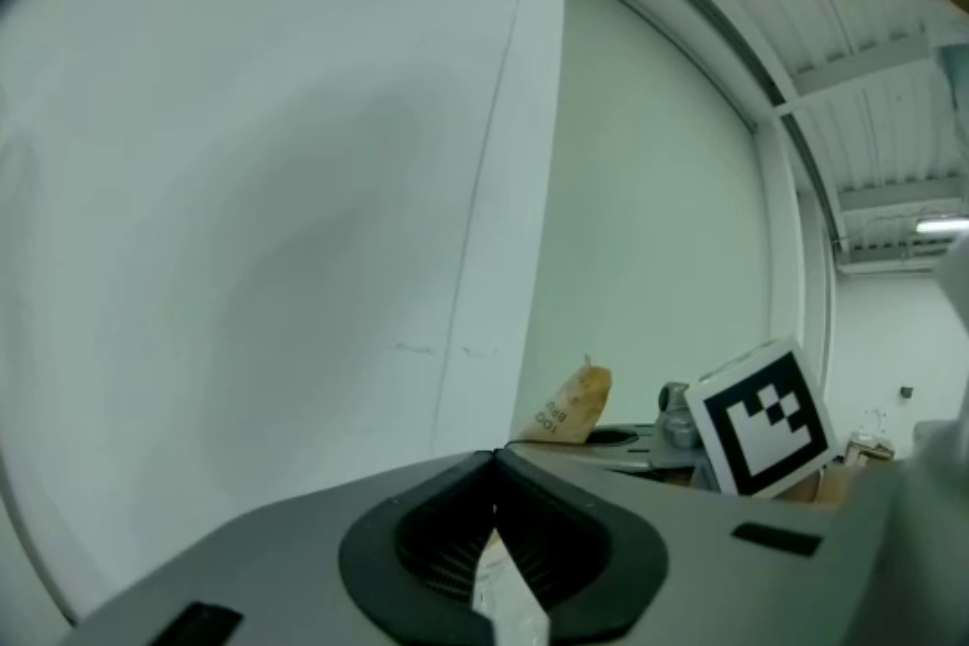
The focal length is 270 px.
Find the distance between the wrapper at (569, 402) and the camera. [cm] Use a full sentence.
The wrapper at (569, 402) has a depth from the camera of 15.6 cm.
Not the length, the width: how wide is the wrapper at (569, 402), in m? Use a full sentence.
The width across the wrapper at (569, 402) works out to 0.032 m.
